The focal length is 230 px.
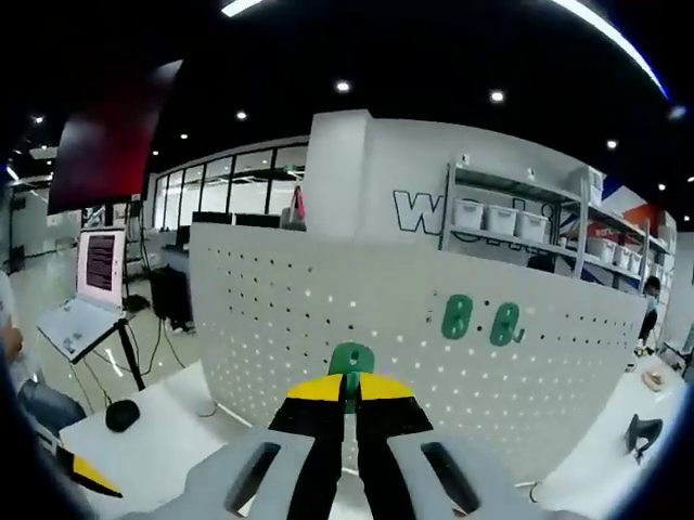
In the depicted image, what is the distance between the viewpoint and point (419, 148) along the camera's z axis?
7.614 feet

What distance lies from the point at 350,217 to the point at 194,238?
221.0 cm

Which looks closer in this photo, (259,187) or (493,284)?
(493,284)

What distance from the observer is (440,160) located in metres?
2.263

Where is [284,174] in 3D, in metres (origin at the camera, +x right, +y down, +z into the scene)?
(-1.079, -1.525, 3.433)

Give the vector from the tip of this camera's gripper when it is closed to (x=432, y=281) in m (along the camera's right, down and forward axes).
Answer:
(0.063, -0.043, 0.072)

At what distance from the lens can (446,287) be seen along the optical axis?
7.71 inches

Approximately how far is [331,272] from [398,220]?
2416 mm

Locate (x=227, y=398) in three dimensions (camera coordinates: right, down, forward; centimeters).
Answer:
(-23.9, 25.3, 34.5)

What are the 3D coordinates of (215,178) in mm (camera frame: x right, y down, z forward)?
(-2872, -1908, 3987)

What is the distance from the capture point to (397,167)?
2.433m

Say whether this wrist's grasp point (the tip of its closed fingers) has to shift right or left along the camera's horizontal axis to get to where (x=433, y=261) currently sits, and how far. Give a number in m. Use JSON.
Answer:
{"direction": "right", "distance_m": 0.063}

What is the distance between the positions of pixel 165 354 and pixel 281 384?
6.784ft

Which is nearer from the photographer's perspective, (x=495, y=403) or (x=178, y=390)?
(x=495, y=403)

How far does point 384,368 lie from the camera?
22.7 centimetres

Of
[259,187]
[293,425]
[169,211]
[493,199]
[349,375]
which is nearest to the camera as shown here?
[293,425]

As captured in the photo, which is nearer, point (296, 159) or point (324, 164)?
point (324, 164)

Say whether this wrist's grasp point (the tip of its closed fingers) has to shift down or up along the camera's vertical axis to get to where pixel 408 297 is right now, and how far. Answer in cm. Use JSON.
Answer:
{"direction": "up", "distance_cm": 2.8}

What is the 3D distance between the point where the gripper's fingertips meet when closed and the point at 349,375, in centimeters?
1.7

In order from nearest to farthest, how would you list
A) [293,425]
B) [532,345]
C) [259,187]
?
[293,425] → [532,345] → [259,187]

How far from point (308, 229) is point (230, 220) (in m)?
1.101

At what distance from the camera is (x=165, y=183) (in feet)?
13.837

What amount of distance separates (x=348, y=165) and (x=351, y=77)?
1.109m

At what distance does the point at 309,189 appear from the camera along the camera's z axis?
2.549 meters

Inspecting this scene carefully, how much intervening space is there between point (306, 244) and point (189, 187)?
227.64 inches

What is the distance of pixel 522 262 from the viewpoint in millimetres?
2060

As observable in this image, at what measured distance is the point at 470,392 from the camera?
0.198 meters
